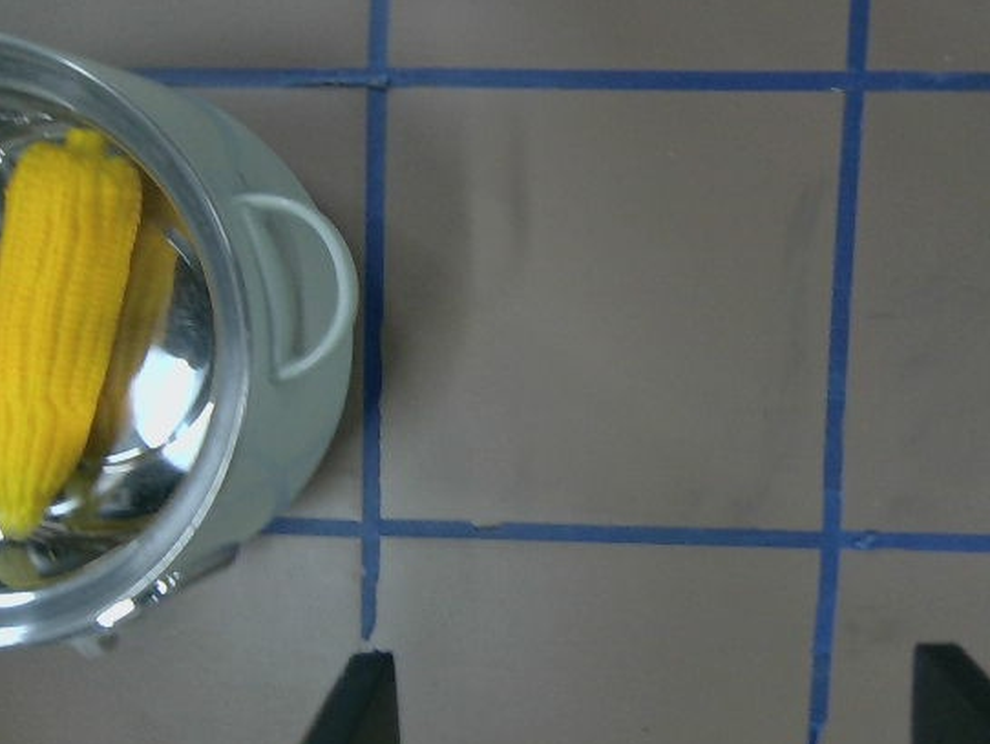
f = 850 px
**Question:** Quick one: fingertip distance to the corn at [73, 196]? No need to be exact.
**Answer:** 32 cm

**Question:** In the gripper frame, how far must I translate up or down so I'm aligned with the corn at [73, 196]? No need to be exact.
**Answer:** up by 11 cm

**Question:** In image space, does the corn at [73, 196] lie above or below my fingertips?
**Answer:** above

